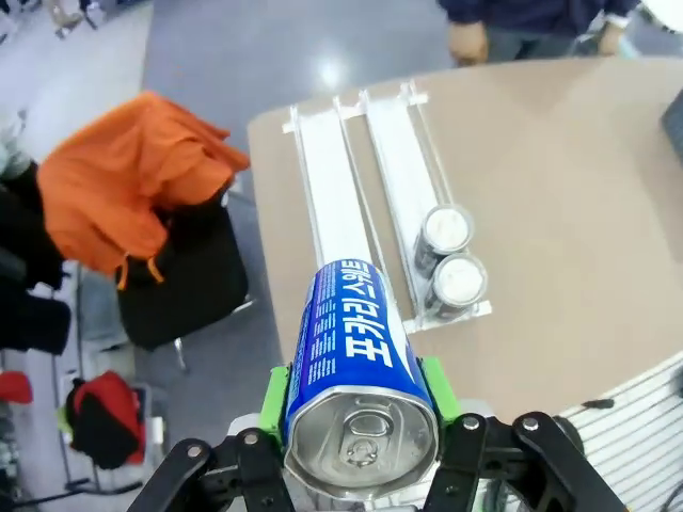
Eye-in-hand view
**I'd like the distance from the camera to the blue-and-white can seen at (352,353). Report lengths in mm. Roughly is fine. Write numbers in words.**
One hundred fourteen millimetres.

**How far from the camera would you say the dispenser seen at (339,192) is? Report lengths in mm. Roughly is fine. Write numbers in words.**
Five hundred eighty-six millimetres.

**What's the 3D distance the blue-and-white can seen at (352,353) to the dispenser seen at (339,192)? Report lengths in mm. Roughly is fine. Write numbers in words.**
Four hundred ninety-one millimetres.

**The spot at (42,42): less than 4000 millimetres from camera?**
Yes.

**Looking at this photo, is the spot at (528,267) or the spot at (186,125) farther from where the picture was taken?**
The spot at (186,125).

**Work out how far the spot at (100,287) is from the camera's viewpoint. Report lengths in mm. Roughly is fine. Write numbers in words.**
One thousand four hundred forty-nine millimetres.

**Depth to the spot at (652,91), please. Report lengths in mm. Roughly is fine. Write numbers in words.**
Five hundred seventy-five millimetres.

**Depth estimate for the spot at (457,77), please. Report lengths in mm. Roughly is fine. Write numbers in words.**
Six hundred twenty-five millimetres.

